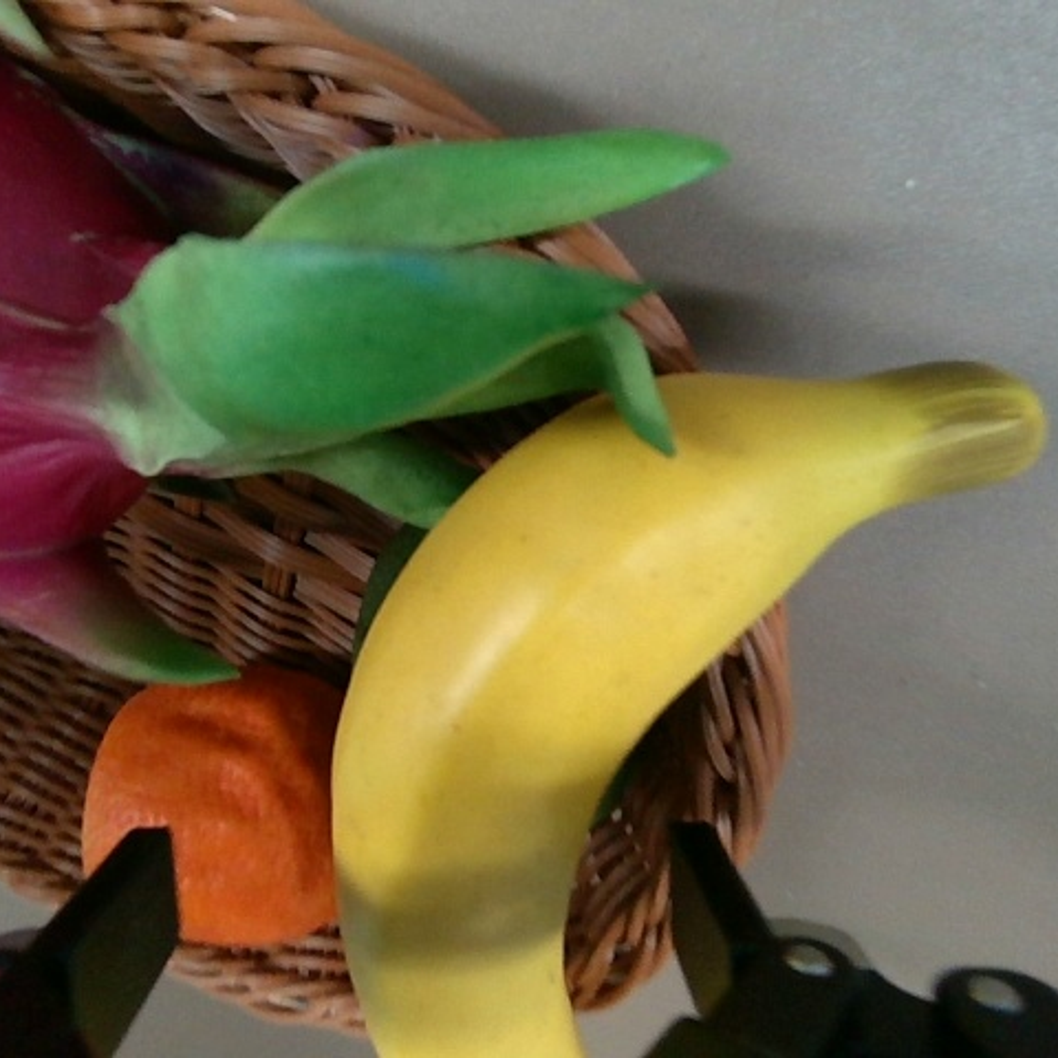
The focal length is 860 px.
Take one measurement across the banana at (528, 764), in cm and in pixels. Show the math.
True span ≈ 12.0 cm
Endpoints: (357, 988), (822, 380)
Apparent span = √((822 − 357)² + (988 − 380)²) = 765 px
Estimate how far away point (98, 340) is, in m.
0.125
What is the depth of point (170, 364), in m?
0.115
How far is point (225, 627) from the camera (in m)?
0.254
